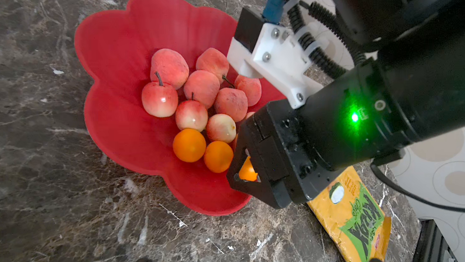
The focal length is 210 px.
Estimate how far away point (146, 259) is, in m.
0.091
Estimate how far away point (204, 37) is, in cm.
29.0
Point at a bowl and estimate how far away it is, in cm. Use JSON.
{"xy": [114, 56], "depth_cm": 20.3}
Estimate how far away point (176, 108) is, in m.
0.233
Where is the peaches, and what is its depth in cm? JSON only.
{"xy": [202, 87], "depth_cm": 24.4}
